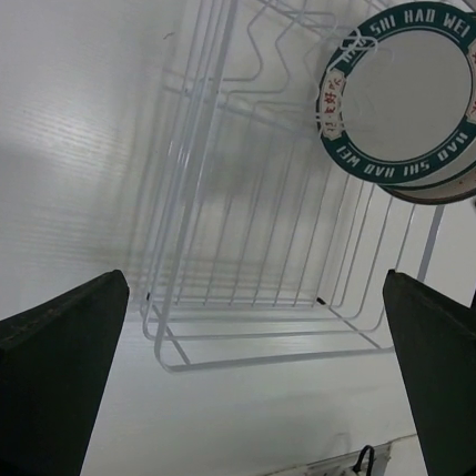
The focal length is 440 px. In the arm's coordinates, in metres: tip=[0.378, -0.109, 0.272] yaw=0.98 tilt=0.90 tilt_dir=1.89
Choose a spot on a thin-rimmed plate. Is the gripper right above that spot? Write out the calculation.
Thin-rimmed plate: pixel (405, 101)
Spot straight below the gripper: (66, 196)
Gap right in the picture ~ 0.312 m
Gap up in the picture ~ 0.081 m
Picture right, in the arm's axes = (cos(yaw), sin(yaw)) = (cos(0.98), sin(0.98)) = (0.557, 0.830)
Picture up, in the arm's axes = (-sin(yaw), cos(yaw)) = (-0.830, 0.557)
Move = gap right * picture right + gap up * picture up = 0.312 * (0.557, 0.830) + 0.081 * (-0.830, 0.557) = (0.107, 0.304) m
Goal = tip + move = (0.378, -0.109) + (0.107, 0.304) = (0.485, 0.195) m
Distance to move = sqrt(0.107**2 + 0.304**2) = 0.322 m
Lined up (within 0.02 m)? 0.322 >= 0.02, so no
